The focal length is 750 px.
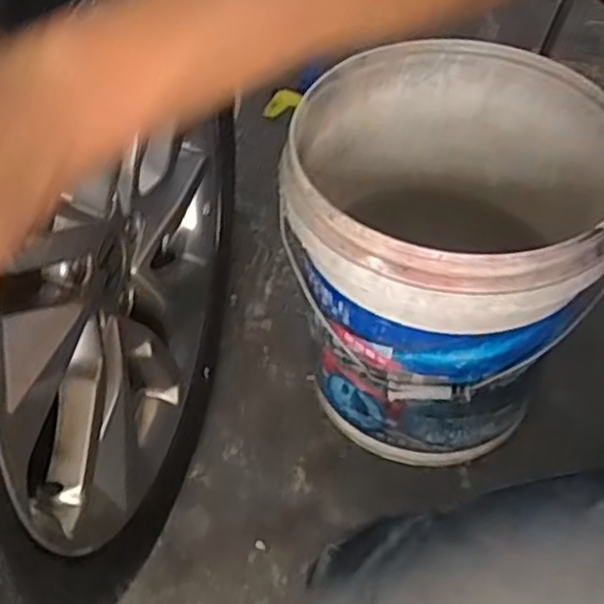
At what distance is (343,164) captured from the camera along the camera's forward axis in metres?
0.81

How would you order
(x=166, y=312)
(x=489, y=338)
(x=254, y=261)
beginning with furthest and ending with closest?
(x=254, y=261) → (x=166, y=312) → (x=489, y=338)

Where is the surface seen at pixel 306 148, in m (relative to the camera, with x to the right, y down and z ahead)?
(0.005, -0.161, 0.779)

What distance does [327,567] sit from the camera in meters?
0.54

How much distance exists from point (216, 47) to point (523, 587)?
387 mm

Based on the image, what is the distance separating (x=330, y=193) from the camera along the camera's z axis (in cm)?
83.5

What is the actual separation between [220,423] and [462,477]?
0.28 metres

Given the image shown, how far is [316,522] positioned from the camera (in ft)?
2.67

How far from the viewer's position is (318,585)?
539mm

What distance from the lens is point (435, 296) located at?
57.6 centimetres

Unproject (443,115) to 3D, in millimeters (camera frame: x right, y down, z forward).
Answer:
(148, -195, 777)

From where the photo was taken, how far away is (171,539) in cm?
78.2

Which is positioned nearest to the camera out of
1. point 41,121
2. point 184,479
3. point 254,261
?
point 41,121

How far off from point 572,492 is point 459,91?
41.8 cm

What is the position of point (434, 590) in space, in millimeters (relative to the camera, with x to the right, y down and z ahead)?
(87, 189, 496)

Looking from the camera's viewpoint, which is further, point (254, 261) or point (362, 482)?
point (254, 261)

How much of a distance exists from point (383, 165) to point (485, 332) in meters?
0.27

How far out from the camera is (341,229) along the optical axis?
1.943 feet

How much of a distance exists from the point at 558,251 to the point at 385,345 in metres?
0.18

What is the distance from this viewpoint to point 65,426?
568mm

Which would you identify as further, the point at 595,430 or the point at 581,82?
the point at 595,430

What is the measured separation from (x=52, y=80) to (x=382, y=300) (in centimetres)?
38.6
